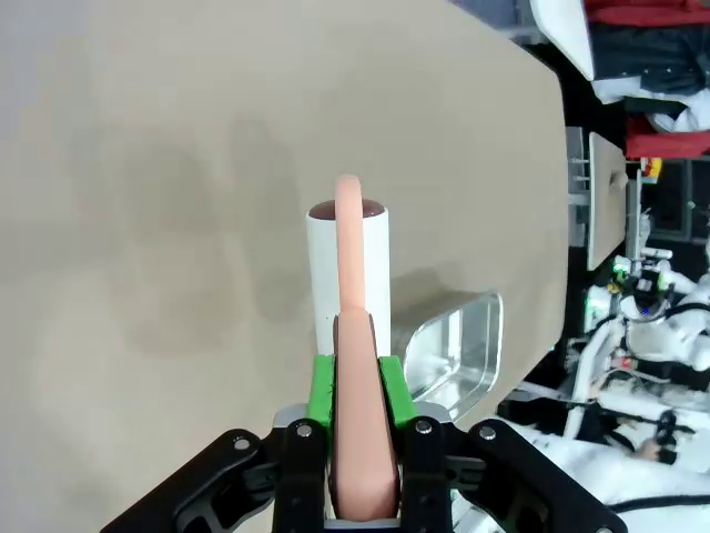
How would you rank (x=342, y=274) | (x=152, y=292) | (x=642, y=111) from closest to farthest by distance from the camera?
(x=342, y=274)
(x=152, y=292)
(x=642, y=111)

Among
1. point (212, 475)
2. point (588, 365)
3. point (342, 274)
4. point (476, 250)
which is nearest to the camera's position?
point (212, 475)

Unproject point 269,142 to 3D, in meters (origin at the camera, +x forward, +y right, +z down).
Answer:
(0.271, -0.060, -0.092)

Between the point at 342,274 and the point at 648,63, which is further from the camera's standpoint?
the point at 648,63

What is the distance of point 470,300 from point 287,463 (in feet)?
1.085

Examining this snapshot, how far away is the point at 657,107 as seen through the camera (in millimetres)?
1194

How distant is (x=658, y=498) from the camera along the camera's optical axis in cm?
49.1

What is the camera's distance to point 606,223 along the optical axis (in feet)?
5.560

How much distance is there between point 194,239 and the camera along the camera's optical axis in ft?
0.792

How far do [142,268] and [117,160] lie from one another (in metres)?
0.066

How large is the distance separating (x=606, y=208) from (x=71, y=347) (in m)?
2.064

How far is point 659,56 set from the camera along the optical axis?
104.6 centimetres

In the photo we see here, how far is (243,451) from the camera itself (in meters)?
0.104

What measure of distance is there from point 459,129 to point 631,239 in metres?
3.316

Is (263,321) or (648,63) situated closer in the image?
(263,321)

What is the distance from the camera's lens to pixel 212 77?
234mm

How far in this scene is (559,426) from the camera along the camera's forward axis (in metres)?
1.867

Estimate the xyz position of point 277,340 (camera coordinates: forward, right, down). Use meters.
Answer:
(0.296, -0.057, 0.050)

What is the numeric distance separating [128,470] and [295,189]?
233mm

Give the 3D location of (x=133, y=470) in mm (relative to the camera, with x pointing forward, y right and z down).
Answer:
(218, -147, 131)

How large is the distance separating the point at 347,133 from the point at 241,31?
0.123 metres

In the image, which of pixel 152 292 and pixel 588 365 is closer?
pixel 152 292

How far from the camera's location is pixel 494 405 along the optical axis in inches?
23.77
